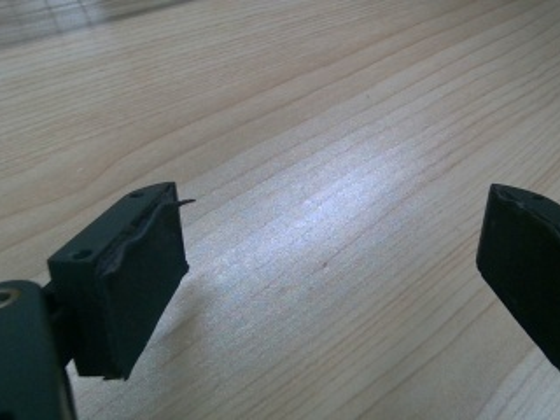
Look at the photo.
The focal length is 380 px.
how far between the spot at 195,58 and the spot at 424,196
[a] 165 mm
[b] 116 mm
b

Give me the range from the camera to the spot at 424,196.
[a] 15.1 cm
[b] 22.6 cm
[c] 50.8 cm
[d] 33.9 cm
a

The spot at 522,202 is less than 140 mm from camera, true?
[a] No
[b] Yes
b

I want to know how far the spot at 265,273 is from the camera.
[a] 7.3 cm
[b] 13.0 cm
b

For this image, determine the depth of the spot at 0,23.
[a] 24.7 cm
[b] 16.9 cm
b

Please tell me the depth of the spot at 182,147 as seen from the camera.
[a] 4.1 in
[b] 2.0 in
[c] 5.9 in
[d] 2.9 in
c

